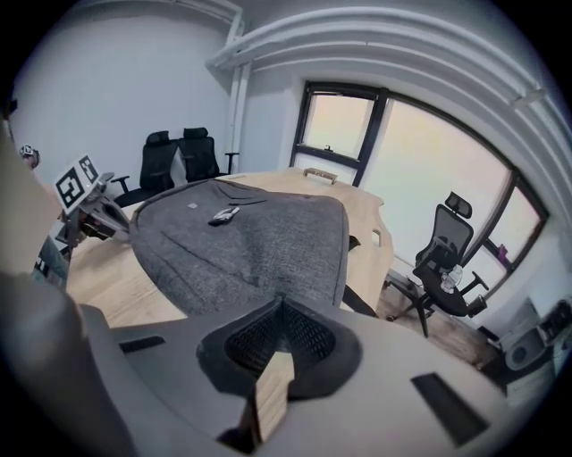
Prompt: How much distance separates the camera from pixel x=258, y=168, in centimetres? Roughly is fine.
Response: Around 170 centimetres.

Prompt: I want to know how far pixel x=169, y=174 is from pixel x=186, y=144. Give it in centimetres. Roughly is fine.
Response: Around 52 centimetres.

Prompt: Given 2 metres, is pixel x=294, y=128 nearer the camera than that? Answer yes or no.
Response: Yes.

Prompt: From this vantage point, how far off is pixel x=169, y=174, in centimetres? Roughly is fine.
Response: Around 104 centimetres.

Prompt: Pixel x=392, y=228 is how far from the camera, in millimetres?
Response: Around 1276 millimetres.

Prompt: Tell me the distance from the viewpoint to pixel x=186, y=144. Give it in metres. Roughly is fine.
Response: Around 1.23 metres.

